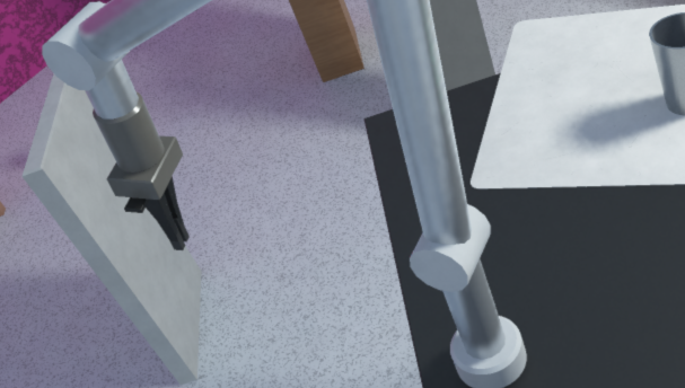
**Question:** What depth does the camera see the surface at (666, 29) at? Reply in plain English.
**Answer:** 1.02m from the camera.

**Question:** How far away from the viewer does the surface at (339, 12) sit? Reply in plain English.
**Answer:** Roughly 2.87m.

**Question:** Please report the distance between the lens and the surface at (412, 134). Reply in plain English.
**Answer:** Depth: 0.64m.

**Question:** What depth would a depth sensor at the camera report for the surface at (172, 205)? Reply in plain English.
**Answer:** It's about 0.94m away.

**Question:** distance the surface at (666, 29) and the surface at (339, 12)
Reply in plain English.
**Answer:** Close to 1.95m.

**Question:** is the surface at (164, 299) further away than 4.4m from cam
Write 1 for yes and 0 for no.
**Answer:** 0

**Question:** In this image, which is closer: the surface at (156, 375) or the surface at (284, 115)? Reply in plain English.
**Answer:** The surface at (156, 375) is the nearer one.

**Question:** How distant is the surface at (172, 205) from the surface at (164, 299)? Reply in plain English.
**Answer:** It's about 1.28m.

